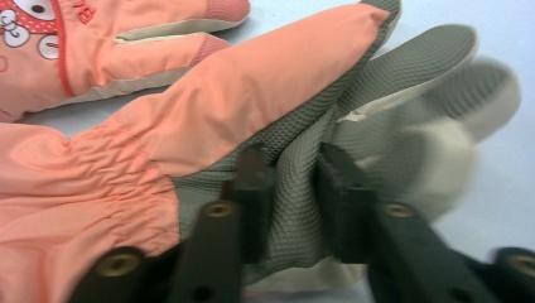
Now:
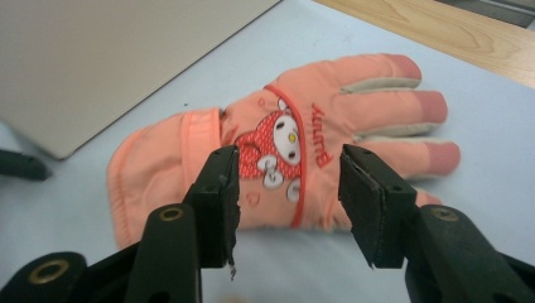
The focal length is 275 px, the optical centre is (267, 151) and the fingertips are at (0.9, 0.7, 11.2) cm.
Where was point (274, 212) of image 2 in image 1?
[32, 74]
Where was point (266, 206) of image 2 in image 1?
[18, 67]
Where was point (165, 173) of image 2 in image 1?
out of view
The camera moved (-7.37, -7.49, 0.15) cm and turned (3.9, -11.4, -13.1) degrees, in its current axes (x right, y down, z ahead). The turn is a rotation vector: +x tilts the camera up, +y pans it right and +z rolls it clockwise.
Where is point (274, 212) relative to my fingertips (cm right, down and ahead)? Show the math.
Same point in image 1: (32, 74)
Lens distortion: small
With the camera's turn undone = (32, 74) rotated by (-3.9, 11.4, 13.1) degrees = (134, 64)
Parallax in y = 64 - 212 = -148 px
Pixels from centre = 64 - 151 = -87 px
Depth = (focal length · move down - pixels from centre · move ahead) / parallax = (275 · (-7.49) - (-87) · 0.15) / (-148) = (-2059.75 - (-13.05)) / (-148) = -2046.7 / (-148) = 13.8 cm
Right of the camera = (x - centre x) · depth / focal length = (274 - 267) · 13.8 / 275 = 0.4 cm
Down from the camera = (y - centre y) · depth / focal length = (212 - 151) · 13.8 / 275 = 3.1 cm
From the fingertips = (right, down, depth) - fingertips = (0.4, 3.1, 13.8) - (0.9, 0.7, 11.2) = (-0.5, 2.4, 2.6) cm
Would closing now pinch that exact spot? no
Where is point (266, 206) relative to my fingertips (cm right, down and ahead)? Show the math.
Same point in image 1: (18, 67)
Lens distortion: small
With the camera's turn undone = (18, 67) rotated by (-3.9, 11.4, 13.1) degrees = (125, 56)
Parallax in y = 56 - 206 = -150 px
Pixels from centre = 56 - 151 = -95 px
Depth = (focal length · move down - pixels from centre · move ahead) / parallax = (275 · (-7.49) - (-95) · 0.15) / (-150) = (-2059.75 - (-14.25)) / (-150) = -2045.5 / (-150) = 13.6 cm
Right of the camera = (x - centre x) · depth / focal length = (266 - 267) · 13.6 / 275 = 0.0 cm
Down from the camera = (y - centre y) · depth / focal length = (206 - 151) · 13.6 / 275 = 2.7 cm
From the fingertips = (right, down, depth) - fingertips = (0.0, 2.7, 13.6) - (0.9, 0.7, 11.2) = (-0.9, 2.0, 2.4) cm
Would closing now pinch that exact spot? no
